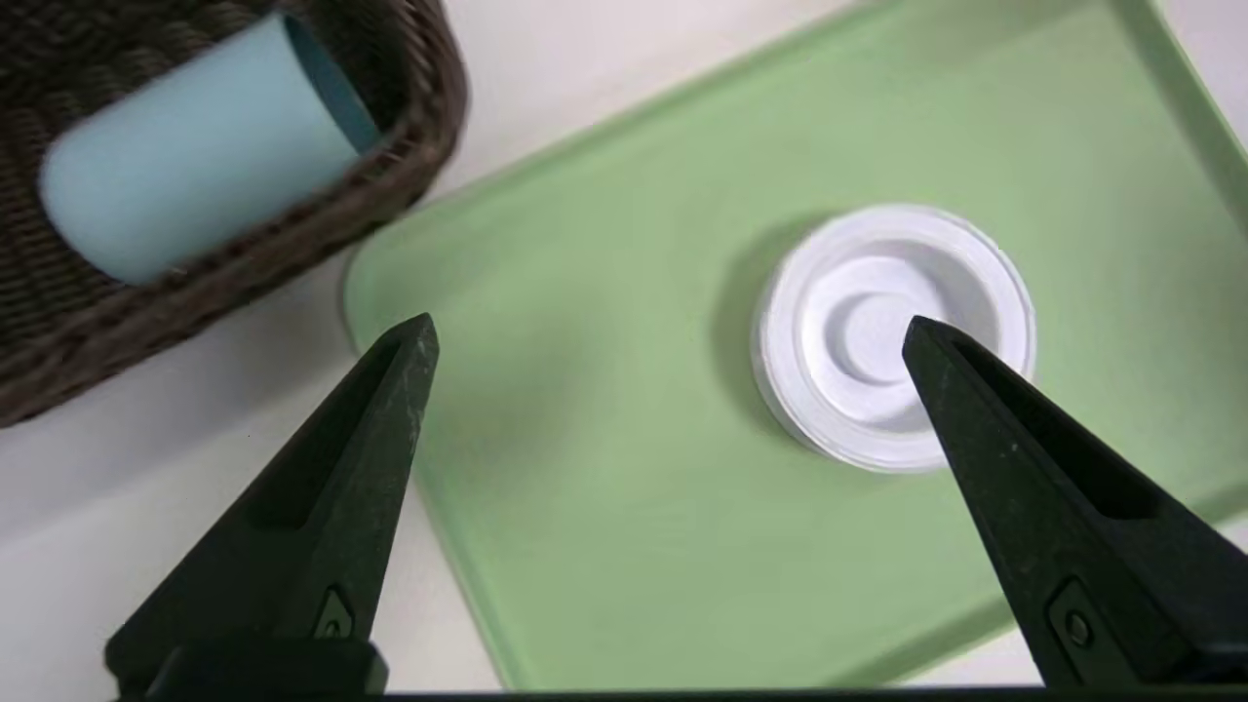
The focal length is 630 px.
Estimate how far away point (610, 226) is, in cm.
28.5
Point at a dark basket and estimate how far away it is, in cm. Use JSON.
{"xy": [84, 47], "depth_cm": 28.4}
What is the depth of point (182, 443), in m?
0.286
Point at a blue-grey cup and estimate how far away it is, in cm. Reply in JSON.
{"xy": [245, 130], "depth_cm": 20.9}
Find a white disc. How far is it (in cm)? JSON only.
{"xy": [899, 261], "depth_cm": 25.8}
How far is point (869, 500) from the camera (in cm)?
27.0
